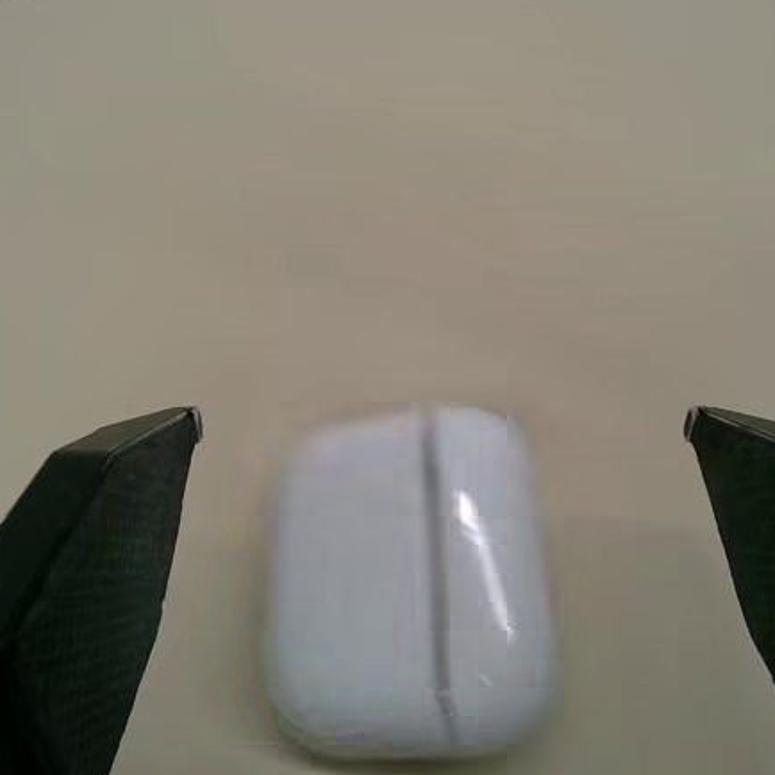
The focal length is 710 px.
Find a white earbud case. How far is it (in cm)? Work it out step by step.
Pixel: (415, 581)
Opposite edges: (412, 408), (412, 759)
Apparent span = 759 - 408 = 351 px
Real span ≈ 5.1 cm
Distance = focal length * real span / apparent span = 710 * 5.1 / 351 = 10.3 cm
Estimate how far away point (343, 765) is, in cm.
9.8
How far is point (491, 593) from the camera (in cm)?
9.7
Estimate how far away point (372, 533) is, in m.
0.103
